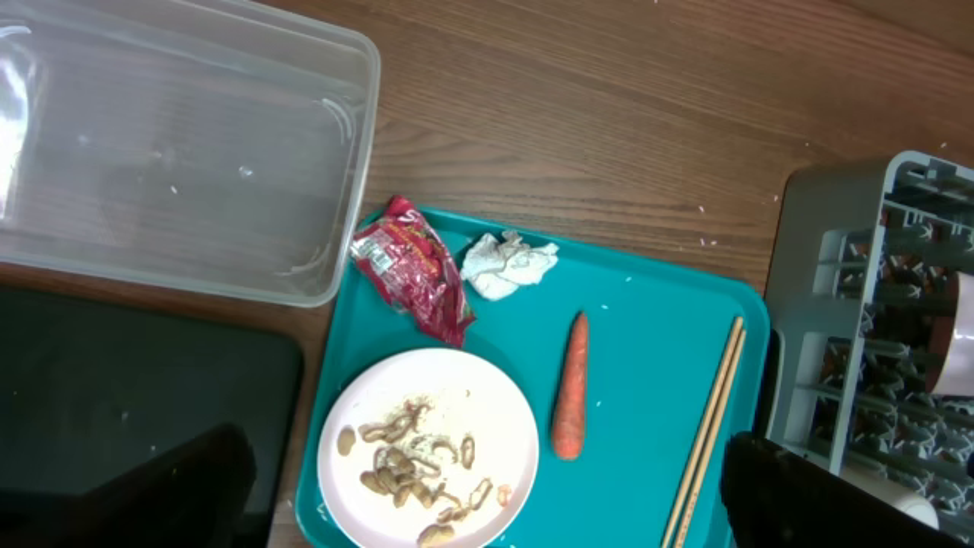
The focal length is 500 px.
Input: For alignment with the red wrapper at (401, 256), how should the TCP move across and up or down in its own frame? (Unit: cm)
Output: left: 7 cm; down: 9 cm
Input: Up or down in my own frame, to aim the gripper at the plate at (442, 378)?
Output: down
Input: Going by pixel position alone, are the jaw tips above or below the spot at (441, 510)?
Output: above
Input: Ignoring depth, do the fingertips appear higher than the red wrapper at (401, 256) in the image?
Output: no
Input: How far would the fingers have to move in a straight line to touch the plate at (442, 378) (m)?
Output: 0.34 m
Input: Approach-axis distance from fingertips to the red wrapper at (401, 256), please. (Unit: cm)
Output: 30 cm
